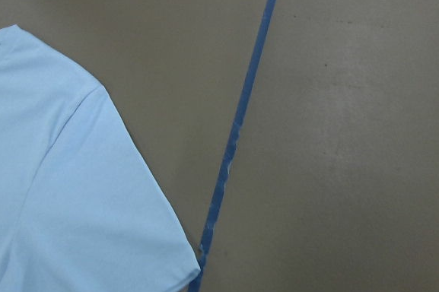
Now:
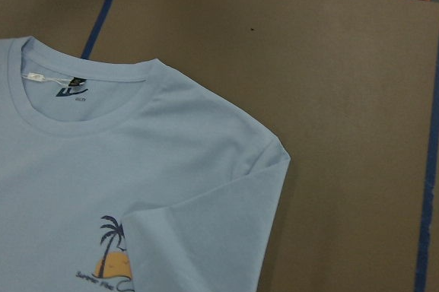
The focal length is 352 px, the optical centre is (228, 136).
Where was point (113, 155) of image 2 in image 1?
out of view
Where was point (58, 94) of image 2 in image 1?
out of view
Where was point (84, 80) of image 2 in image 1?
out of view
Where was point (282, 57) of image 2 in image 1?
[127, 16]
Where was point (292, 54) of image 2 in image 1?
[137, 13]
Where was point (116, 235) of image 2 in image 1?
out of view
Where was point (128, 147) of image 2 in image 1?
out of view
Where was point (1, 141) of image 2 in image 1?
out of view
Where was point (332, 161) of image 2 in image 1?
[154, 106]
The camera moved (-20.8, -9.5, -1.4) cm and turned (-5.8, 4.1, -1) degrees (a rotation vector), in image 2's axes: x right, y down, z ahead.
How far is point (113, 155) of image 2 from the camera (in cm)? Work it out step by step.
Match in image 1: out of view, so can't triangulate
Depth by eye ≈ 37.6 cm
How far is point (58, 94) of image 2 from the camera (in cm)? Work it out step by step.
Match in image 1: out of view, so can't triangulate
Depth by eye ≈ 40.2 cm
